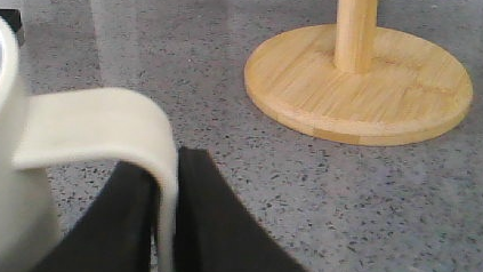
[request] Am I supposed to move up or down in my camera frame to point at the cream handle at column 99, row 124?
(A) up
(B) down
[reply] (A)
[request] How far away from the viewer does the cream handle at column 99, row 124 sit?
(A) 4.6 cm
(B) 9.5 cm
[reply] (B)
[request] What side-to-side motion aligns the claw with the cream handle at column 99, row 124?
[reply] left 1.3 cm
